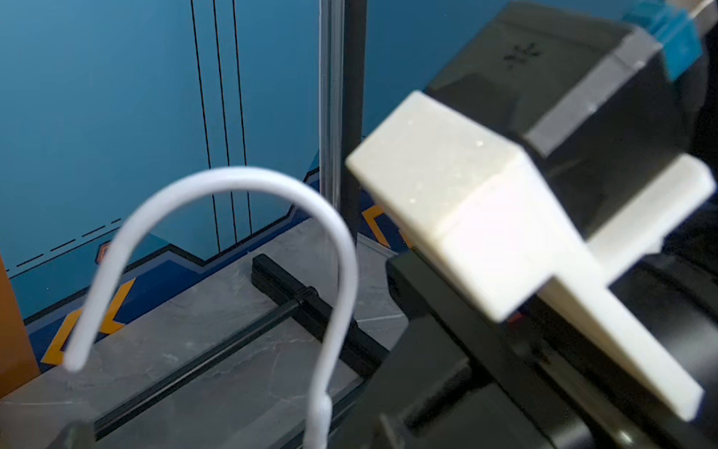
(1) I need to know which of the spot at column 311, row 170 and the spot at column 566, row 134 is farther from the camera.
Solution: spot at column 311, row 170
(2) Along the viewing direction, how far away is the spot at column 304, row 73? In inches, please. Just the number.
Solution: 33.1
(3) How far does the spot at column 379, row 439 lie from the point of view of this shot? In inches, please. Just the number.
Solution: 4.2
